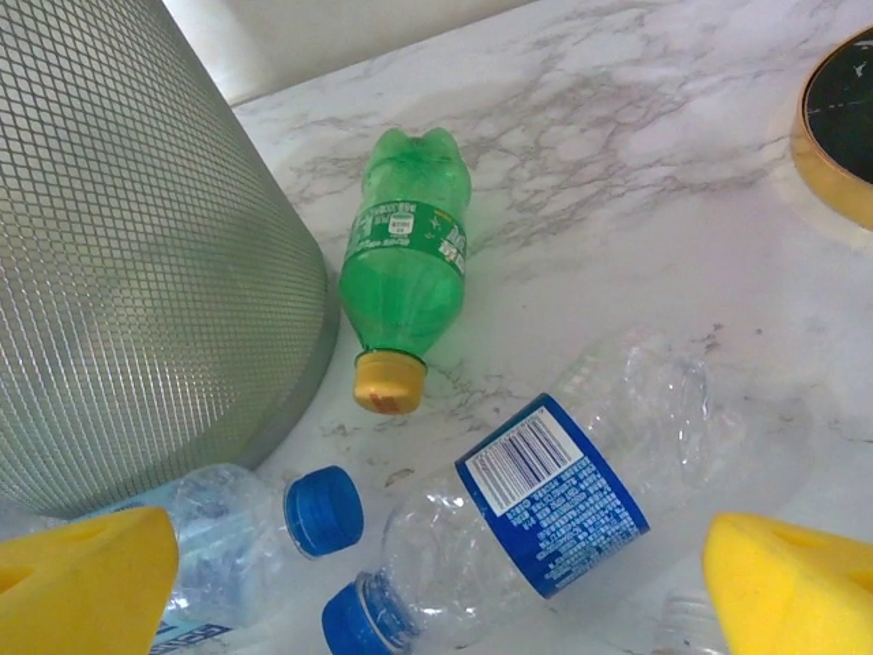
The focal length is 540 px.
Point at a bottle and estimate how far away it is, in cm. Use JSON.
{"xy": [401, 280], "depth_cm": 24.0}
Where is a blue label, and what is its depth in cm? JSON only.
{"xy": [550, 497], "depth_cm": 16.5}
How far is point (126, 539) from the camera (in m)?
0.081
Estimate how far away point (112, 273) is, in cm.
19.4
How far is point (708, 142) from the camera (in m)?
0.296
